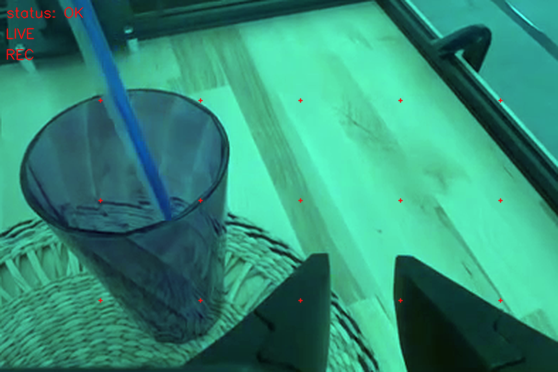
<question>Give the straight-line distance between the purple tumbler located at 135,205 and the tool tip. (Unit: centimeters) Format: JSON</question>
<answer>{"estimate_cm": 19.7}</answer>
